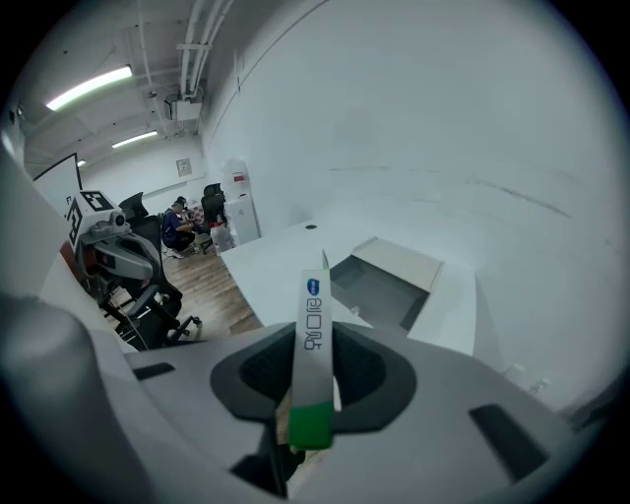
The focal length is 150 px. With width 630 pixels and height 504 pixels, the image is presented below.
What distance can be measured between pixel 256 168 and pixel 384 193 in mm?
1258

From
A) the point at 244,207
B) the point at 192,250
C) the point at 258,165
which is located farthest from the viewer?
the point at 192,250

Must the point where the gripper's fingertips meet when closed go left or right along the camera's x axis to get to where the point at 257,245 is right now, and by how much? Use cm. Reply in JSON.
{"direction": "left", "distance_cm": 26.4}

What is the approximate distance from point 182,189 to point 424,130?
18.047 feet

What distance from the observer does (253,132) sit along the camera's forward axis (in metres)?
1.109

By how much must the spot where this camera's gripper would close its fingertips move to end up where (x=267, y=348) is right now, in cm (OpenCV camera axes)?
(-1.7, -0.3, -4.0)

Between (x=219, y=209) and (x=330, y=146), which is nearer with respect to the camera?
(x=330, y=146)

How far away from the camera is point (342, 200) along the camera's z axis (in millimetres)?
733

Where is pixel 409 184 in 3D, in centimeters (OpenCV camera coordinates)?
(34.8, -24.7, 47.1)

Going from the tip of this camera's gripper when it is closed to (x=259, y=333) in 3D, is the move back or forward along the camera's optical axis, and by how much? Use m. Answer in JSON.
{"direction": "back", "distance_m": 0.025}

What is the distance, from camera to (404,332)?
0.215 m

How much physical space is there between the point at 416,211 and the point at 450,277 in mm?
262

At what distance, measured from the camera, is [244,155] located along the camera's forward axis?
4.549 ft

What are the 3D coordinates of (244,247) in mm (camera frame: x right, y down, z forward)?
(-332, -17, 663)

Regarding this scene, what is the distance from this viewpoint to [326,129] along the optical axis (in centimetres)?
62.5

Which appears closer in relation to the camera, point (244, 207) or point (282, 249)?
point (282, 249)

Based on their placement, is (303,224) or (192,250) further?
(192,250)

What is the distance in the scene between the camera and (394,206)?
1.793 feet

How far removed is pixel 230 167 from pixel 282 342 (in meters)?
1.845

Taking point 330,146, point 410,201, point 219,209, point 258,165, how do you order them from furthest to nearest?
1. point 219,209
2. point 258,165
3. point 330,146
4. point 410,201

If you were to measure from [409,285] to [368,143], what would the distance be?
56.6cm

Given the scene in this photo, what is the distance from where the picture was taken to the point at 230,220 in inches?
63.52

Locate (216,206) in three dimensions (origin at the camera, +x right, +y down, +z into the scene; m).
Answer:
(-1.401, -0.637, 1.837)

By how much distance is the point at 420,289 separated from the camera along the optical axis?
28.6cm

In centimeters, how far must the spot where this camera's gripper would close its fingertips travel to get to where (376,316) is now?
21.0

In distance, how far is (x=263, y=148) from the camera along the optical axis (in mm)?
1082

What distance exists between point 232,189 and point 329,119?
133.7cm
